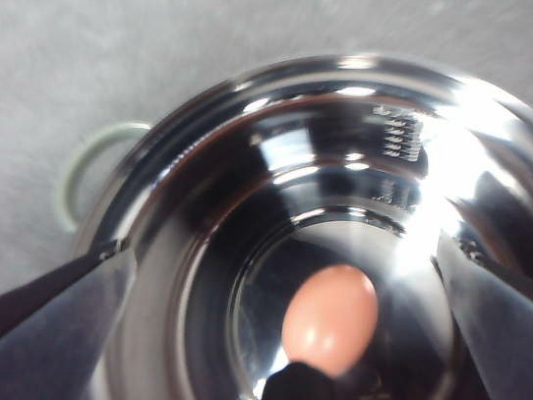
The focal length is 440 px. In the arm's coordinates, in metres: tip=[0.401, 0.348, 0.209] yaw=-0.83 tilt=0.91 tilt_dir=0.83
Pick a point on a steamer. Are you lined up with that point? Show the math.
Steamer: pixel (400, 154)
Spot straight below the gripper: (309, 316)
Error right in the image ≈ 0.053 m
Error up in the image ≈ 0.086 m
Image right, in the arm's axes = (cos(yaw), sin(yaw)) = (cos(-0.83), sin(-0.83)) = (0.675, -0.738)
Image up, in the arm's axes = (-sin(yaw), cos(yaw)) = (0.738, 0.675)
Move = error right × image right + error up × image up = 0.053 × (0.675, -0.738) + 0.086 × (0.738, 0.675) = (0.099, 0.019) m
Target = tip + move = (0.401, 0.348) + (0.099, 0.019) = (0.500, 0.367) m
Distance to move = √(0.099² + 0.019²) = 0.101 m
Lined up (within 0.02 m)? 0.101 ≥ 0.02, so no
